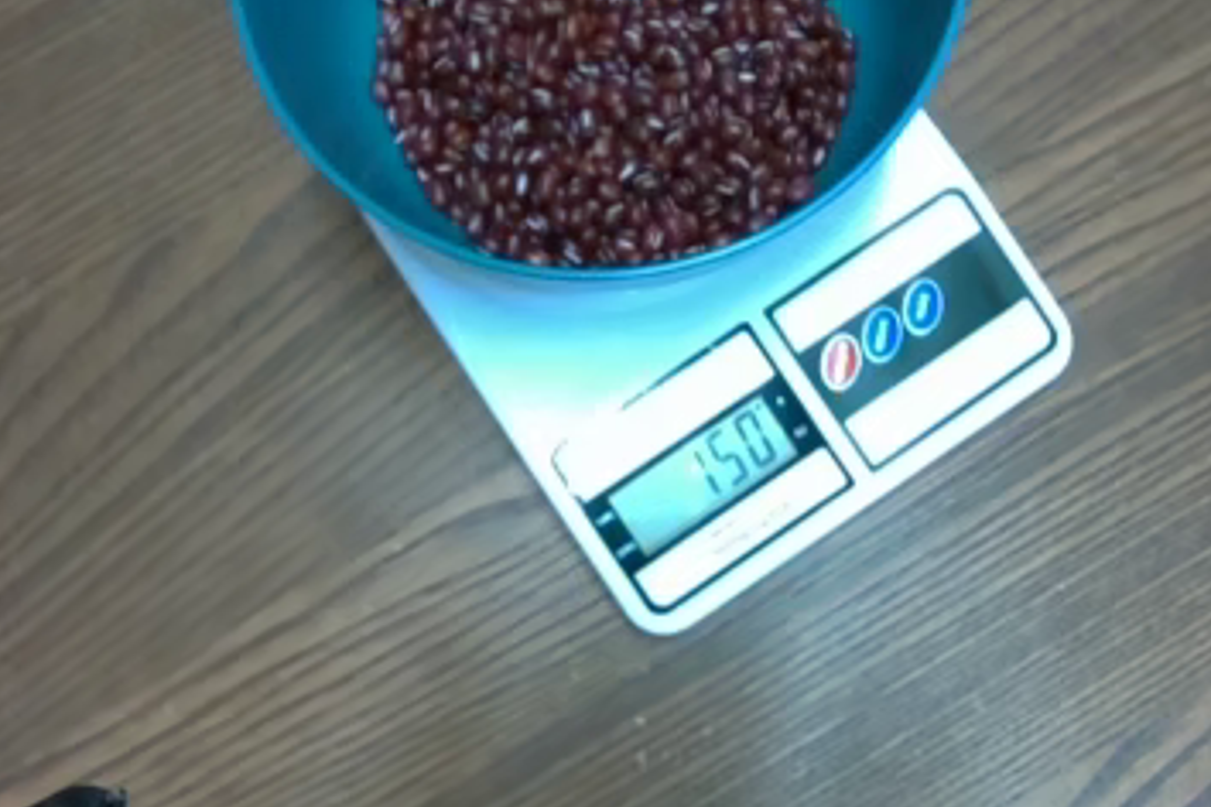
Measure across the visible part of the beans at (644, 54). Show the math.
Real size ≈ 12.4 cm
Opposite edges: (383, 112), (834, 13)
Size in pixels = √((834 − 383)² + (112 − 13)²) = 462 px
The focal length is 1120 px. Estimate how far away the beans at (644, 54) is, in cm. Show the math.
Depth = focal length × real size / size in pixels = 1120 × 12.4 / 462 = 30.1 cm
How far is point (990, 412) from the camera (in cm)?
31.8
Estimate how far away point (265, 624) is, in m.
0.326
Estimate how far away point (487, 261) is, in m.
0.235
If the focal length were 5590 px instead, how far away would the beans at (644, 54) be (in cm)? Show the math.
Depth = focal length × real size / size in pixels = 5590 × 12.4 / 462 = 150.0 cm
